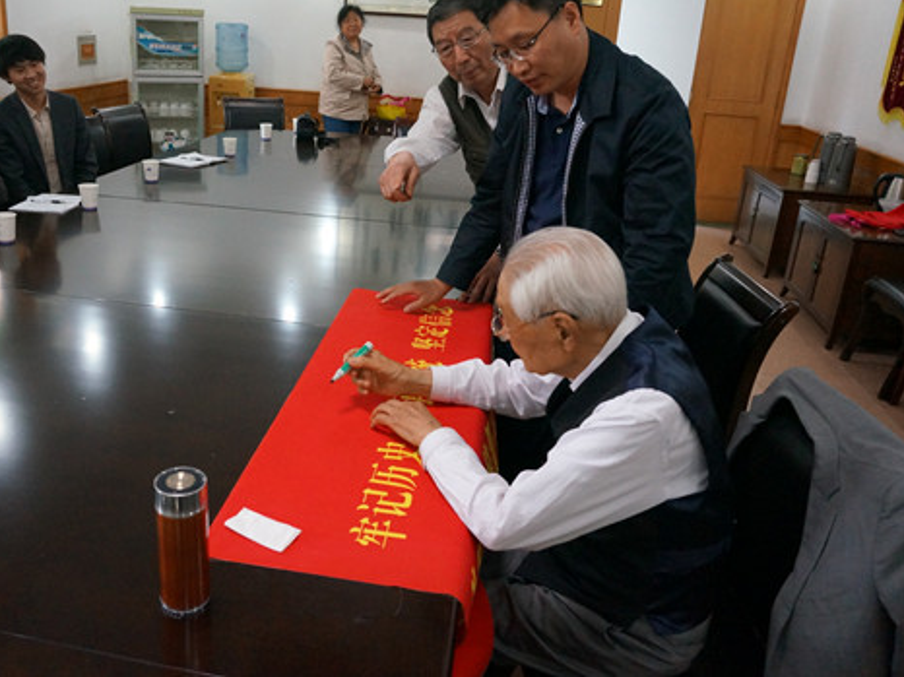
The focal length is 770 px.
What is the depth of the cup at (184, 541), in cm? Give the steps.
Opposite edges: (179, 466), (187, 616)
Real size ≈ 19.4 cm
Apparent size = √((187 - 179)² + (616 - 466)²) = 150 px
Depth = focal length × real size / apparent size = 770 × 19.4 / 150 = 99.6 cm
